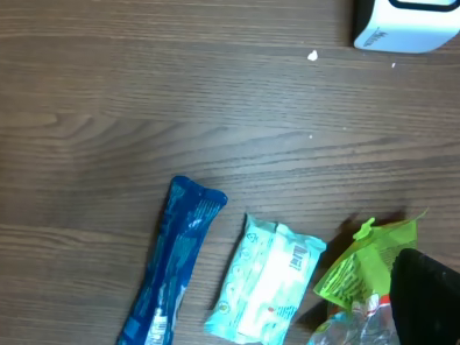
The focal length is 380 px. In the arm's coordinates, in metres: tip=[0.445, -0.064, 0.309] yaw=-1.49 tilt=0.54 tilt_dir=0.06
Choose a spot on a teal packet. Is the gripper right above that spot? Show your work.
Teal packet: pixel (276, 255)
Where the gripper would land: (181, 194)
Offset right in the image ≈ 0.093 m
Offset up in the image ≈ -0.060 m
Image right, in the arm's axes = (cos(yaw), sin(yaw)) = (cos(-1.49), sin(-1.49)) = (0.081, -0.997)
Image up, in the arm's axes = (-sin(yaw), cos(yaw)) = (0.997, 0.081)
Move = offset right × image right + offset up × image up = 0.093 × (0.081, -0.997) + (-0.060) × (0.997, 0.081) = (-0.052, -0.098) m
Goal = tip + move = (0.445, -0.064) + (-0.052, -0.098) = (0.393, -0.162) m
Length of the move = √((-0.052)² + (-0.098)²) = 0.111 m
Lined up (within 0.02 m)? 0.111 ≥ 0.02, so no
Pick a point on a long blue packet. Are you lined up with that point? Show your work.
Long blue packet: pixel (197, 203)
Where the gripper would land: (181, 194)
Offset right in the image ≈ 0.015 m
Offset up in the image ≈ -0.008 m
Image right, in the arm's axes = (cos(yaw), sin(yaw)) = (cos(-1.49), sin(-1.49)) = (0.081, -0.997)
Image up, in the arm's axes = (-sin(yaw), cos(yaw)) = (0.997, 0.081)
Move = offset right × image right + offset up × image up = 0.015 × (0.081, -0.997) + (-0.008) × (0.997, 0.081) = (-0.007, -0.016) m
Goal = tip + move = (0.445, -0.064) + (-0.007, -0.016) = (0.438, -0.080) m
Length of the move = √((-0.007)² + (-0.016)²) = 0.017 m
Lined up (within 0.02 m)? 0.017 < 0.02, so yes
